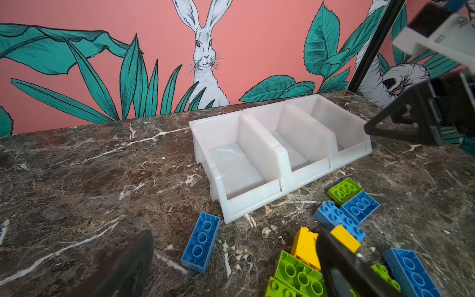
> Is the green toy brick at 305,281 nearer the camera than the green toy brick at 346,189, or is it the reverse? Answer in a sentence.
That's the green toy brick at 305,281.
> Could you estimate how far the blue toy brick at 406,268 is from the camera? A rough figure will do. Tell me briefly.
9 in.
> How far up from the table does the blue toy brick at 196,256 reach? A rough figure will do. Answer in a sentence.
It's 1 in tall.
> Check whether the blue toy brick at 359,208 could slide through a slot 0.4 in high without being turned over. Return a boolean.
False
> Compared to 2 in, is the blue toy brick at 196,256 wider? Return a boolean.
False
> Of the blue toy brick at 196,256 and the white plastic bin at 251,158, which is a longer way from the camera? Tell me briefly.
The white plastic bin.
